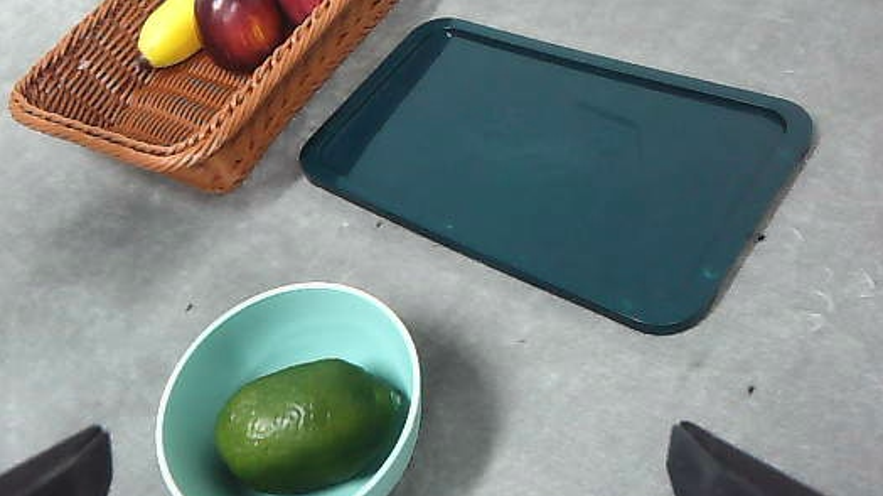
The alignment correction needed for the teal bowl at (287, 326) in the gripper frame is 5.1 centimetres to the left and 9.2 centimetres down.
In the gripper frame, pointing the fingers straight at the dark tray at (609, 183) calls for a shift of 12.1 centimetres to the right and 3.7 centimetres down.
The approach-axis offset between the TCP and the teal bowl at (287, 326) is 23.5 centimetres.
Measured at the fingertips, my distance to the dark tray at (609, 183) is 33.0 centimetres.
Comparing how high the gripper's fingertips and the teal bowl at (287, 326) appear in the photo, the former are lower.
